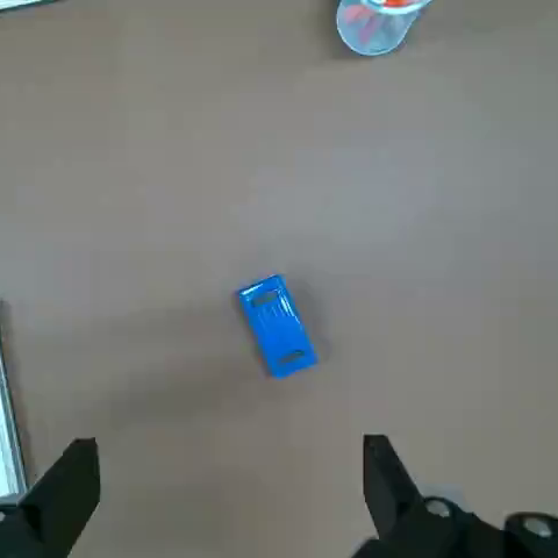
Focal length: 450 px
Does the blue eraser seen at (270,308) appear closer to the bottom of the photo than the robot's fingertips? No.
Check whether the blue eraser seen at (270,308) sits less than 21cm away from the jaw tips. No.
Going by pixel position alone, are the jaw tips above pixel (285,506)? Yes.
